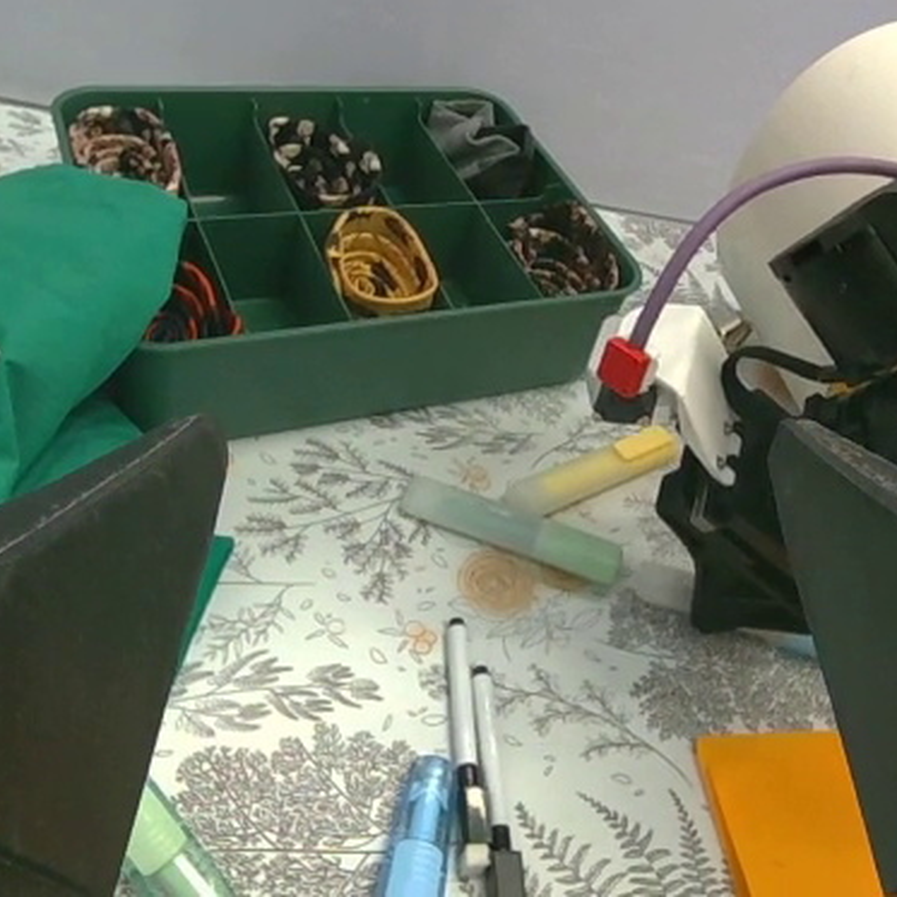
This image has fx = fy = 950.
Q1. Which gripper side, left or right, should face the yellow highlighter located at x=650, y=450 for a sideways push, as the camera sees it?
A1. right

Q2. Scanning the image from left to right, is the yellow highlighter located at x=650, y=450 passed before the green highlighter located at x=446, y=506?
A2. no

